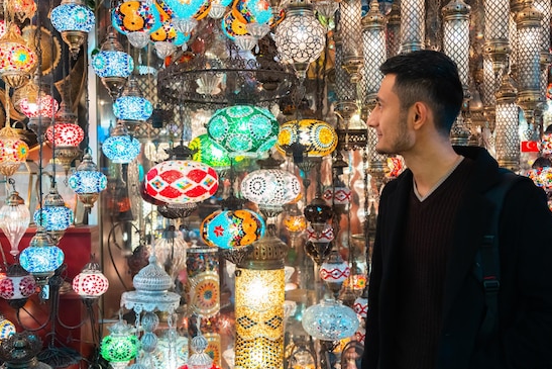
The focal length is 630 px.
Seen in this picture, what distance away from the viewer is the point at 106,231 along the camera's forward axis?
3696mm

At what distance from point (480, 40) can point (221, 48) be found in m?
1.27

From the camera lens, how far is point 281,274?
104 inches

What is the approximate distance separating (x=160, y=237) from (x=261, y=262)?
2.38 ft

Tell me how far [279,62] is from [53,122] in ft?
3.22

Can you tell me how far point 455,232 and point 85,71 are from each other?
2.85 m

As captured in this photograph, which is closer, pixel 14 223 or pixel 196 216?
pixel 14 223

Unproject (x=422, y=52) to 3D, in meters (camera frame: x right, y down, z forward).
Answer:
(0.27, -0.25, 1.16)

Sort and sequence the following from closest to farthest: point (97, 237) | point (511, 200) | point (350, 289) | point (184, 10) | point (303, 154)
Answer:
point (511, 200), point (184, 10), point (303, 154), point (350, 289), point (97, 237)

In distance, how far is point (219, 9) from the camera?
2316mm

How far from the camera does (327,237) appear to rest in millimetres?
2673

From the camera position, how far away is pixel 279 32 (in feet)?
6.37

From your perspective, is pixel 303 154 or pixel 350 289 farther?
pixel 350 289

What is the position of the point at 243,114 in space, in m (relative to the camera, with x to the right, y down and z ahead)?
(-0.12, -0.25, 2.27)

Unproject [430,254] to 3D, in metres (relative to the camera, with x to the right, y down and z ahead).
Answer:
(0.29, 0.13, 1.17)

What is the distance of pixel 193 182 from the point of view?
6.97 feet

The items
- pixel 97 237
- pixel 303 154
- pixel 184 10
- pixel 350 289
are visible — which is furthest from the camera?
pixel 97 237

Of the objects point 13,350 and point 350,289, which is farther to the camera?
point 350,289

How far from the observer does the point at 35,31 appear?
3.14m

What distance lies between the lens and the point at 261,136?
7.54ft

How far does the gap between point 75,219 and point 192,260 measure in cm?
85

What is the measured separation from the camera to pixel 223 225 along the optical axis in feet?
7.45

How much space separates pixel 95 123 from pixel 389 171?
1815mm
